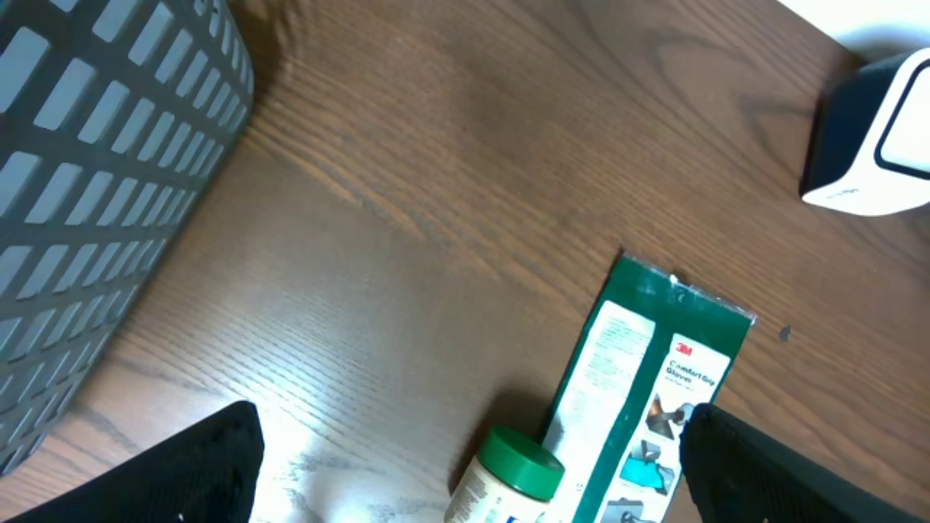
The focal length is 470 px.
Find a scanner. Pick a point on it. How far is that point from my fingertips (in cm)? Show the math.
Where the fingertips would meet: pixel (463, 429), depth ≈ 9.5 cm
Scanner: pixel (876, 128), depth ≈ 36.8 cm
Forward = object depth - fingertip depth = 36.8 - 9.5 = 27.3 cm
Right of the fingertips ≈ 32.3 cm
Down from the fingertips ≈ -13.9 cm
Straight-line distance = √(forward² + right² + down²) = √(27.3² + 32.3² + (-13.9)²) = 44.5 cm
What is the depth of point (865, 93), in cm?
38.4
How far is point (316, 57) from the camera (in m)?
0.375
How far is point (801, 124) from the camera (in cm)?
43.8
